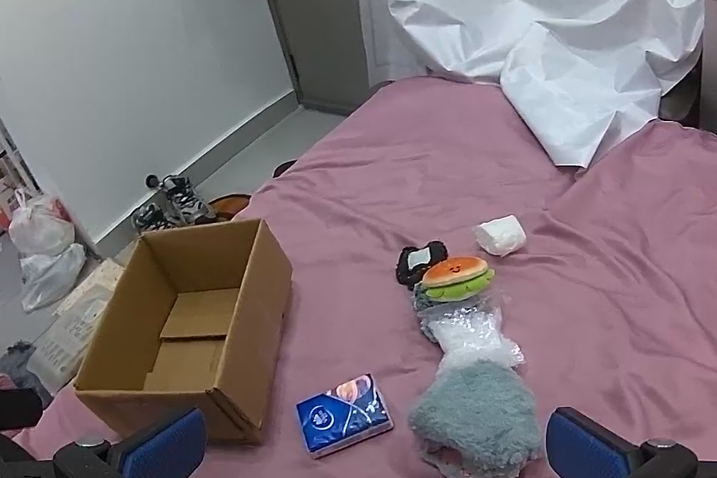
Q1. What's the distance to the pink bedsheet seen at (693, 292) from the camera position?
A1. about 42.7 centimeters

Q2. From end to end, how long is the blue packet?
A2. about 7.0 centimeters

